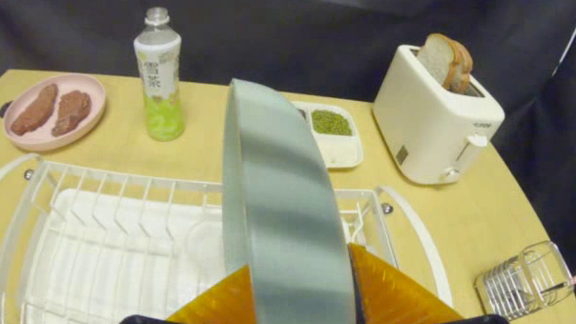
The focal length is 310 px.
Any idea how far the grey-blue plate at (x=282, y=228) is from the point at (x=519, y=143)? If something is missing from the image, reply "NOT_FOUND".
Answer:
~107.3 centimeters
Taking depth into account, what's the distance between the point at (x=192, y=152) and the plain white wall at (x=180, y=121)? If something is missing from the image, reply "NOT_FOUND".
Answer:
NOT_FOUND
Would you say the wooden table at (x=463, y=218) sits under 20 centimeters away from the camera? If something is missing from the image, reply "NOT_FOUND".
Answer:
No
